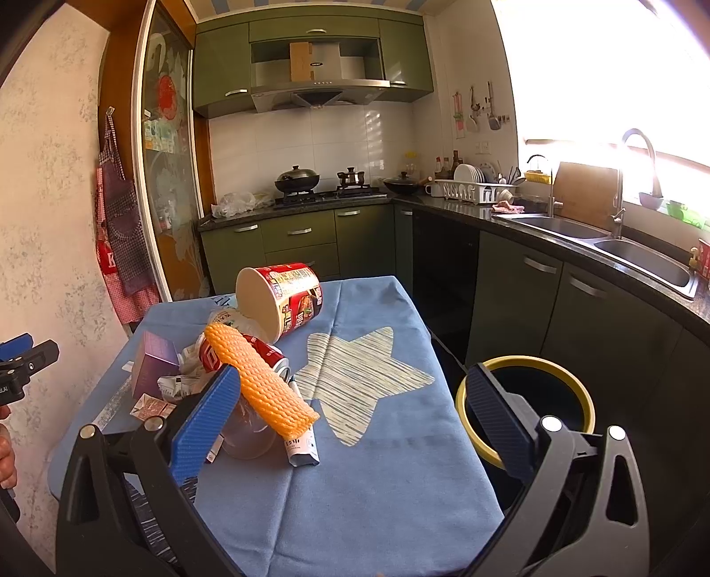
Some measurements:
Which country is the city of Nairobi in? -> Nairobi is in Kenya.
What's the distance to the point at (283, 208) from the camera position? Measure in feet. -> 5.3 ft.
Which one is more distant from the lens: the point at (361, 224) or the point at (437, 310)? -> The point at (361, 224).
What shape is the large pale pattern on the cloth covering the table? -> The large pale pattern is shaped like a star.
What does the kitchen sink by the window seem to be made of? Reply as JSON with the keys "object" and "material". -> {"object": "kitchen sink", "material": "stainless steel"}
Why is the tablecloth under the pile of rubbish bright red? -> The tablecloth isn't red; it is blue.
Assess if the yellow-rimmed black bin @ (528, 362) is at a larger distance from the camera than the point at (416, 187). -> No.
